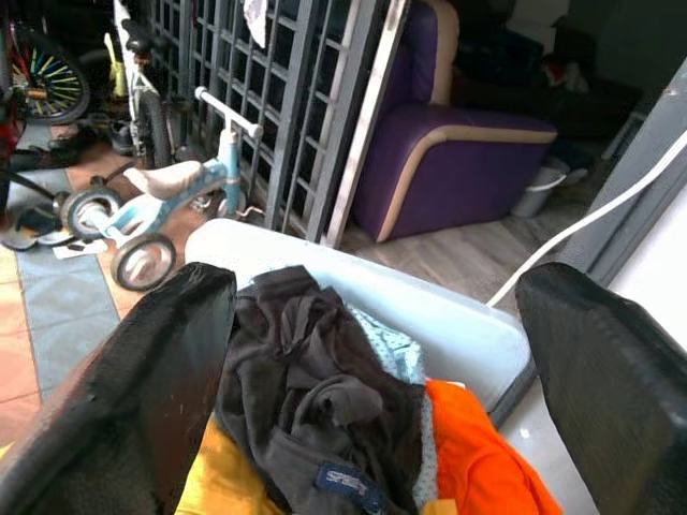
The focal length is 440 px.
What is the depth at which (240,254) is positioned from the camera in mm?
444

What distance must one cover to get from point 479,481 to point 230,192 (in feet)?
3.90

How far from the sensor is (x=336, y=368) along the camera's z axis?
0.35 m

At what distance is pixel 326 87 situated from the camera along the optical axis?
1185mm

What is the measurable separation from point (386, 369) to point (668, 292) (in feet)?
1.76

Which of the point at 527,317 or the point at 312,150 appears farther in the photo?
the point at 312,150

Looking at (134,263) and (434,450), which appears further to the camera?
(134,263)

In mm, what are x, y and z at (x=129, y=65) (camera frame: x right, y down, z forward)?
(-738, -637, 1495)

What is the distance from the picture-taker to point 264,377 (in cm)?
32.2

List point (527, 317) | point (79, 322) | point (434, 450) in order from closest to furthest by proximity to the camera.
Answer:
point (527, 317), point (434, 450), point (79, 322)

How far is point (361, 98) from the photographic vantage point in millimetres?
1171

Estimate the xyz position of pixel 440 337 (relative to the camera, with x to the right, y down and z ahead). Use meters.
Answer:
(0.099, 0.088, 0.447)

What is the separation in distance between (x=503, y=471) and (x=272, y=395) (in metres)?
0.20

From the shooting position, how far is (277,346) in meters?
0.36

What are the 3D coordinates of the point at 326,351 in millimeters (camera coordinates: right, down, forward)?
(-14, 82, 359)

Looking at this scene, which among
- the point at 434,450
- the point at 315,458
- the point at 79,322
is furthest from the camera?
the point at 79,322

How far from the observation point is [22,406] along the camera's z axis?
2.928 ft

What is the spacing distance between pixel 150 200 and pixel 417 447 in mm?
1085

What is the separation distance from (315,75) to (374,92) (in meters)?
0.17

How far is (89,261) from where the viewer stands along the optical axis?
1.23 meters

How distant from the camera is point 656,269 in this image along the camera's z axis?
68.0 cm

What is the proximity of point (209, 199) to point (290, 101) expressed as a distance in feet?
1.42
